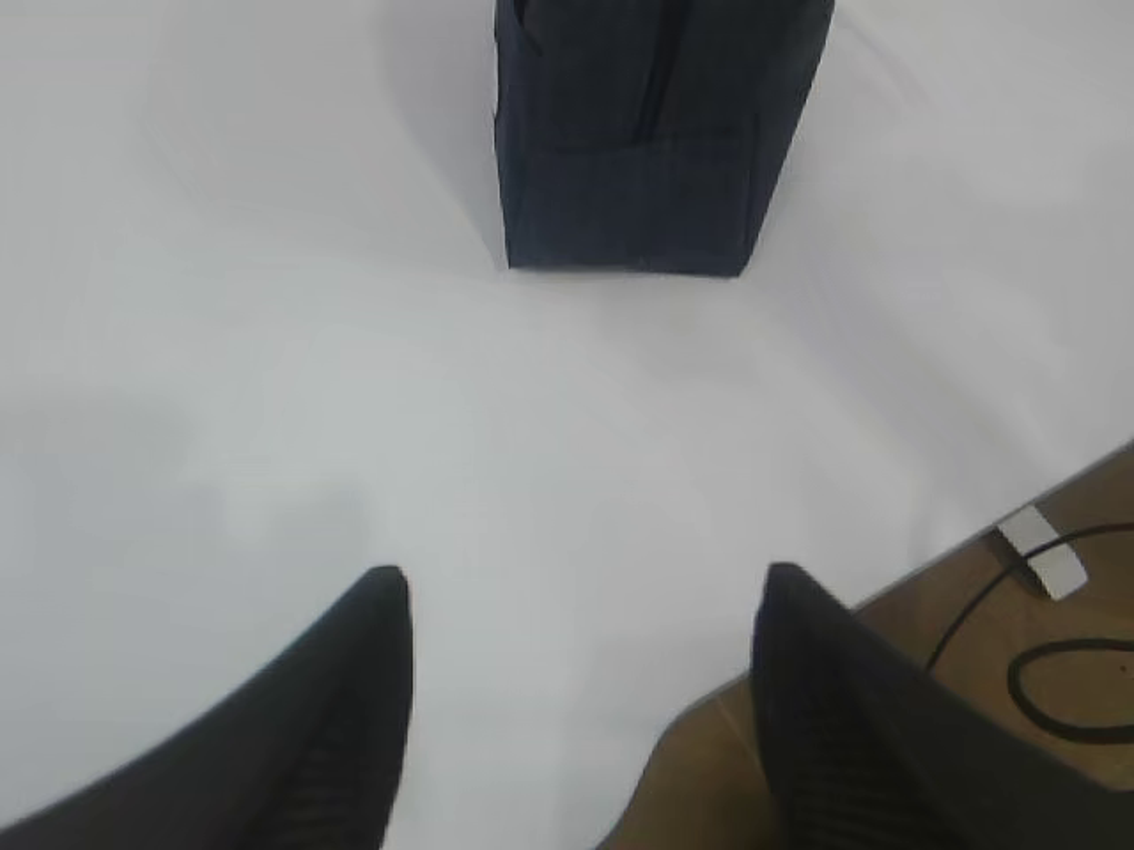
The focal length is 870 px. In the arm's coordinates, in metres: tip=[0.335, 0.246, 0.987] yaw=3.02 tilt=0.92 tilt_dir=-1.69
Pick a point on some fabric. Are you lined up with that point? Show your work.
Fabric: at (647, 114)
Spot straight below the gripper: (566, 821)
Offset right in the picture ≈ 0.029 m
Offset up in the picture ≈ 0.253 m
Picture right, in the arm's axes = (cos(yaw), sin(yaw)) = (cos(3.02), sin(3.02)) = (-0.993, 0.121)
Picture up, in the arm's axes = (-sin(yaw), cos(yaw)) = (-0.121, -0.993)
Move = offset right × picture right + offset up × picture up = 0.029 × (-0.993, 0.121) + 0.253 × (-0.121, -0.993) = (-0.059, -0.248) m
Goal = tip + move = (0.335, 0.246) + (-0.059, -0.248) = (0.276, -0.002) m
Distance to move = √((-0.059)² + (-0.248)²) = 0.255 m
Lined up (within 0.02 m)? 0.255 ≥ 0.02, so no
